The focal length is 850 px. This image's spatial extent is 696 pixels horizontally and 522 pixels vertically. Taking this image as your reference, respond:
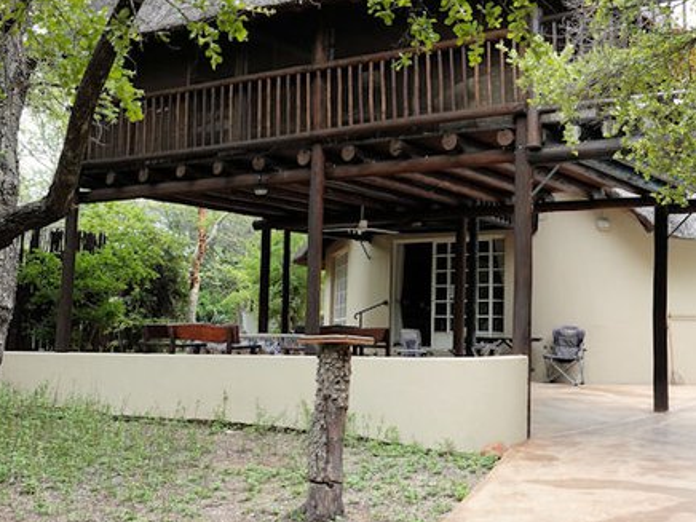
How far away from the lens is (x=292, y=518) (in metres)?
4.83

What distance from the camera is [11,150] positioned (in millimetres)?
5972

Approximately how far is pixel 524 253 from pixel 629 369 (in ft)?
21.4

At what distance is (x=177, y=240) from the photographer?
676 inches

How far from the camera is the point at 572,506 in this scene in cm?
477

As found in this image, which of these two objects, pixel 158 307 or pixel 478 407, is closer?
pixel 478 407

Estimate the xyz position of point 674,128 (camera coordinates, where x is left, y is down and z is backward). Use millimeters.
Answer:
(-2239, -908, -5593)

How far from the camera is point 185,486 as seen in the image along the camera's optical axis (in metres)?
5.75

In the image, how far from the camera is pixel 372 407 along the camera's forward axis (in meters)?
7.28

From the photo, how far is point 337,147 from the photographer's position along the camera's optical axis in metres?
8.79

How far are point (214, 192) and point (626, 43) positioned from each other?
5585 millimetres

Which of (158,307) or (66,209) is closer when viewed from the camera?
(66,209)

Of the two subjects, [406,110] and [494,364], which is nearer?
[494,364]

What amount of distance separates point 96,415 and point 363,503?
4.41 meters

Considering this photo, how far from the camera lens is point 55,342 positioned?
1195 cm

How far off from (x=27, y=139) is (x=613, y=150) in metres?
9.82

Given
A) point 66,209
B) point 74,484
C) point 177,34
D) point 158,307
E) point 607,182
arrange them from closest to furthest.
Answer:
point 66,209 < point 74,484 < point 607,182 < point 177,34 < point 158,307

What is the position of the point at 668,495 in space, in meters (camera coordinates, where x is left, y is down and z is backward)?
(-1.90, 1.39, -4.92)

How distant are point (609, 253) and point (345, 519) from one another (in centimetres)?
925

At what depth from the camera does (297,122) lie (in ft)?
29.1

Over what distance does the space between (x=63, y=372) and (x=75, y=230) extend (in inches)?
71.4

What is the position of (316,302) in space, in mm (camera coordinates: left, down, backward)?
(302, 416, -8681)

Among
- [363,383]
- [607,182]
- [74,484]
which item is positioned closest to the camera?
[74,484]
